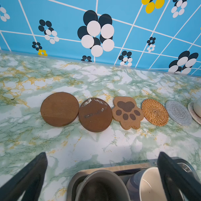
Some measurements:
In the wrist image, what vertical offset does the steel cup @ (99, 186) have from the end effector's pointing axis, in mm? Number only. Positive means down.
197

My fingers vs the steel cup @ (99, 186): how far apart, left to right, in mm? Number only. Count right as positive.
-3

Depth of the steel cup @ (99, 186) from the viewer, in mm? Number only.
249

